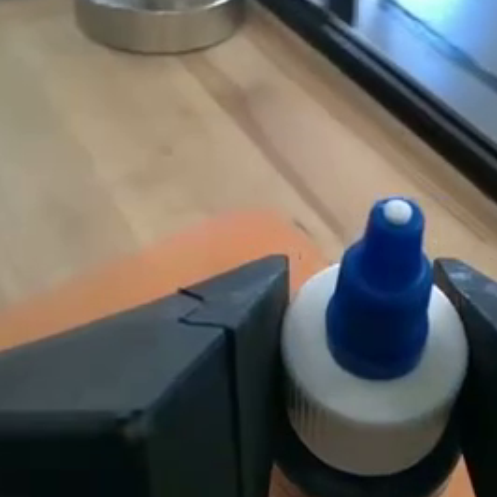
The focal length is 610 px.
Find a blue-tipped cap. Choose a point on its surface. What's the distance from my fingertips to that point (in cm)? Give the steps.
Where the fingertips would meet: at (369, 285), depth ≈ 10.9 cm
Blue-tipped cap: at (376, 318), depth ≈ 7.6 cm
Forward = object depth − fingertip depth = 7.6 − 10.9 = -3.3 cm
Right of the fingertips ≈ -0.2 cm
Down from the fingertips ≈ -0.1 cm
Total distance = √(forward² + right² + down²) = √((-3.3)² + (-0.2)² + (-0.1)²) = 3.3 cm
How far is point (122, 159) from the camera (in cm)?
34.4
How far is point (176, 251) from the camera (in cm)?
29.9
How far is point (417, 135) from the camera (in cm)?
38.5
